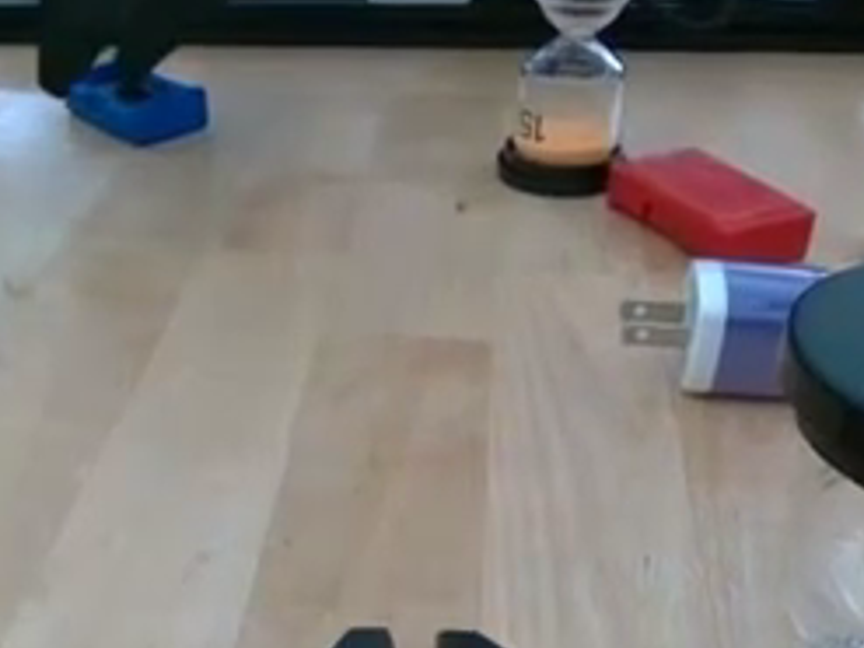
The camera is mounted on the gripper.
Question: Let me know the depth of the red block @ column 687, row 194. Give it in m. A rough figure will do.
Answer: 0.35 m or so.

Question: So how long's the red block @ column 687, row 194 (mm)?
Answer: Best guess, 68 mm.

